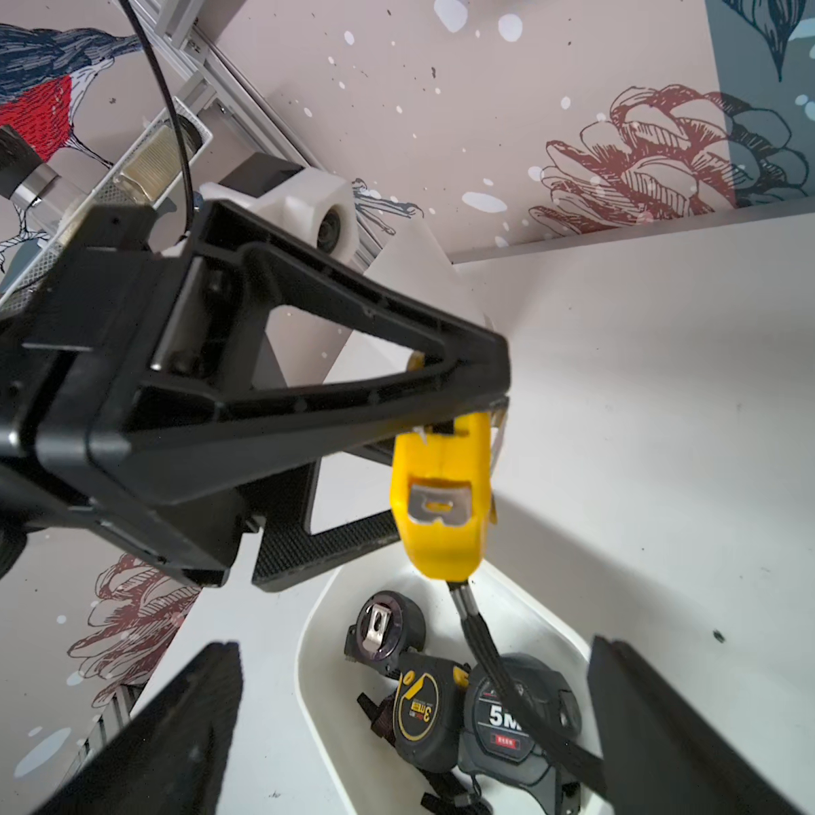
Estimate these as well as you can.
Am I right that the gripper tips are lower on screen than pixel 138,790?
No
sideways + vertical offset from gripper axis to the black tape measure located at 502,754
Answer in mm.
Right by 52 mm; down by 202 mm
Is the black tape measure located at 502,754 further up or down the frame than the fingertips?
Down
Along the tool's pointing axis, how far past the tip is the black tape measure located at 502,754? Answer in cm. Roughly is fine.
9 cm
